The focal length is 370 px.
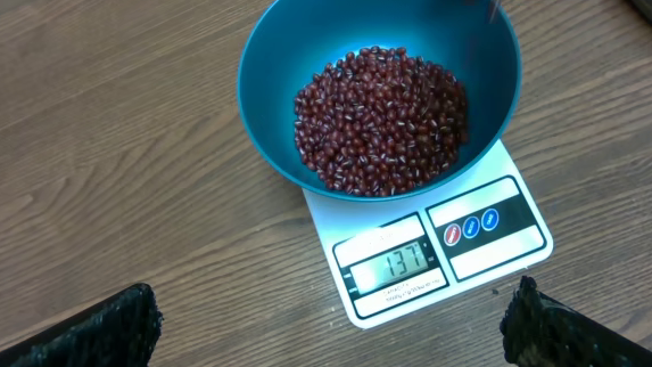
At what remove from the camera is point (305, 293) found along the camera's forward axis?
28.5cm

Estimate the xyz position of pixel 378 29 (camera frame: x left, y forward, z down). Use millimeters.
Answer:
(-41, 282, -119)

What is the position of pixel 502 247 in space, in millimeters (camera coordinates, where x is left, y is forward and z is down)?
(-123, 254, 45)

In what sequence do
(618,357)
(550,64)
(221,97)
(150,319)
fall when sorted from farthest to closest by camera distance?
(221,97), (550,64), (150,319), (618,357)

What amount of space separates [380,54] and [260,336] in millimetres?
235

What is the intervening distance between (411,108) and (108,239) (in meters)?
0.28

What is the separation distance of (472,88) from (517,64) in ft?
0.18

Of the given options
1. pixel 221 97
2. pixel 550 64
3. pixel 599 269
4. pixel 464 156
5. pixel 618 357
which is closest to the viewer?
pixel 618 357

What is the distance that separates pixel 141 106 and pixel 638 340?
0.45 metres

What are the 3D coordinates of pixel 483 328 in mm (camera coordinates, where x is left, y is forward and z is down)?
(-110, 255, 101)

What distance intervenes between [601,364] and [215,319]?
27.5cm

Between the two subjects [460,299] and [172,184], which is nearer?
[460,299]

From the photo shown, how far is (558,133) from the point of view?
28.6 cm

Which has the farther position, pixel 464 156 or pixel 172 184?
pixel 172 184

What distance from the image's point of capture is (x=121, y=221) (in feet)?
1.09

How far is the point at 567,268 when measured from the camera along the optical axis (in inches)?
10.11

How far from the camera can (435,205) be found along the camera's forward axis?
26.7cm

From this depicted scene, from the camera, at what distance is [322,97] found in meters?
0.28

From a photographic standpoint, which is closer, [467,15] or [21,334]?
[467,15]

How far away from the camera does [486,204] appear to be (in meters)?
0.26

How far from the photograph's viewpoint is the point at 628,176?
26.7cm

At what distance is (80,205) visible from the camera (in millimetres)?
347

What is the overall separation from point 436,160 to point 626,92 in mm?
184
